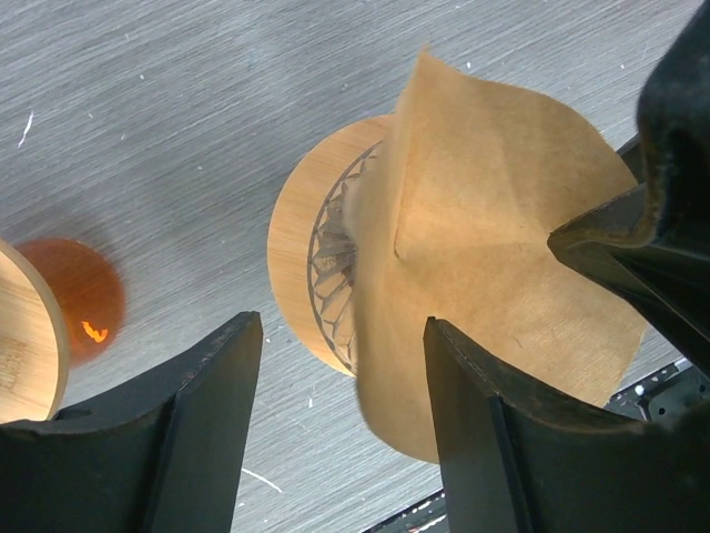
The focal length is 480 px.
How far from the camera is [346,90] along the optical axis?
342mm

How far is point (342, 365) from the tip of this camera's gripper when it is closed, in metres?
0.068

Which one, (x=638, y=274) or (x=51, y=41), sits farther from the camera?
(x=51, y=41)

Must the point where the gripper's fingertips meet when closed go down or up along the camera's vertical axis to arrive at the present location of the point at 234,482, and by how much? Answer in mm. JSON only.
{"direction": "down", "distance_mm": 34}

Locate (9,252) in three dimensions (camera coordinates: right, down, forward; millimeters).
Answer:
(-143, -6, 195)

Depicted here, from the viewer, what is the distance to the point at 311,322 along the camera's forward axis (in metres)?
0.209

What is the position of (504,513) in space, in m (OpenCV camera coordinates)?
(0.023, 0.038, 0.074)

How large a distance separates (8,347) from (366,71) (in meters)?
0.274

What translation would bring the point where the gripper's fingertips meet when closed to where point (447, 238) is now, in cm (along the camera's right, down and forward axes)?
(3.4, -2.8, 0.2)

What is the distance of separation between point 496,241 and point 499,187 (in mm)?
18

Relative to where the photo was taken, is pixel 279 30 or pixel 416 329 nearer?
pixel 416 329

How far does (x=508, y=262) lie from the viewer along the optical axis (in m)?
0.155

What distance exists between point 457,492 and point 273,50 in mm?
312

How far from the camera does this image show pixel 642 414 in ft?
1.322

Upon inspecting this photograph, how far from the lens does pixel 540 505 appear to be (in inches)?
2.47

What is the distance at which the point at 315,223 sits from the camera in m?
0.205

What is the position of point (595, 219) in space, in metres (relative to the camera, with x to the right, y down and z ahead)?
(0.061, -0.012, 0.121)

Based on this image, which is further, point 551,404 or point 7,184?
point 7,184

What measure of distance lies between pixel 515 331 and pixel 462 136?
6.7cm

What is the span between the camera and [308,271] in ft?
0.678

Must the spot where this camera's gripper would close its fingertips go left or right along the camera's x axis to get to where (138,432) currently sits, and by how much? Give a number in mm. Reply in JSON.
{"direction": "left", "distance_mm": 24}

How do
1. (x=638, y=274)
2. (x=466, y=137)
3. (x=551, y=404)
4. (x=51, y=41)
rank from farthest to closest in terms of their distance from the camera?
(x=51, y=41)
(x=466, y=137)
(x=638, y=274)
(x=551, y=404)

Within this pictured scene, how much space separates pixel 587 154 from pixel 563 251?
0.030 m

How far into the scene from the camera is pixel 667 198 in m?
0.063

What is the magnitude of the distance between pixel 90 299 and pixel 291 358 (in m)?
0.145

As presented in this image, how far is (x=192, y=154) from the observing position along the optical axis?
330 millimetres

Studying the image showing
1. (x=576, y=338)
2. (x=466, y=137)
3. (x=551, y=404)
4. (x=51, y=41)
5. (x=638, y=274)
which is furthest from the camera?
(x=51, y=41)
